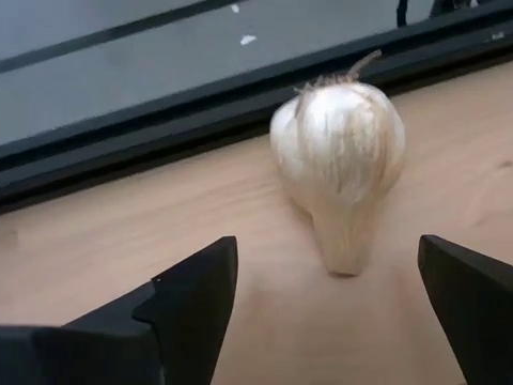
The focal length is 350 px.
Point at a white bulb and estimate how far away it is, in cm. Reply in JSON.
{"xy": [340, 151], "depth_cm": 10.0}
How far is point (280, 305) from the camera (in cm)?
12.5
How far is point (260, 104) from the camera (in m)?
0.136
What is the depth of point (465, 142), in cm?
14.1
